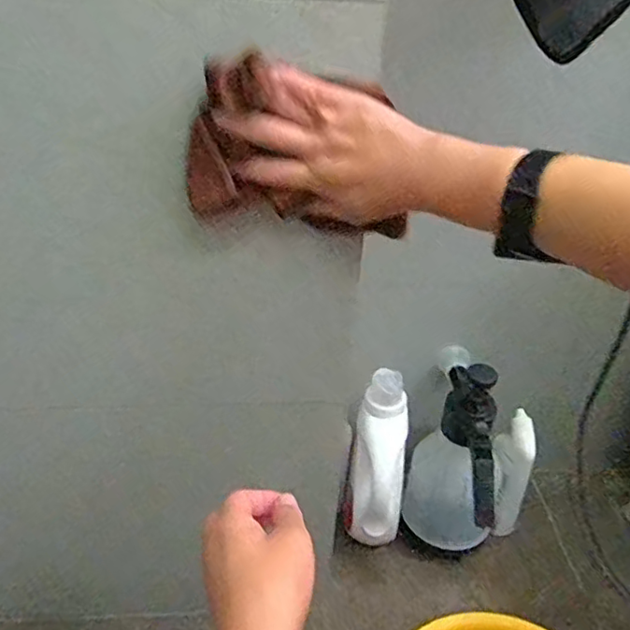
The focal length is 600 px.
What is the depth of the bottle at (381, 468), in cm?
89.4
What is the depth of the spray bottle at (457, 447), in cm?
86.0
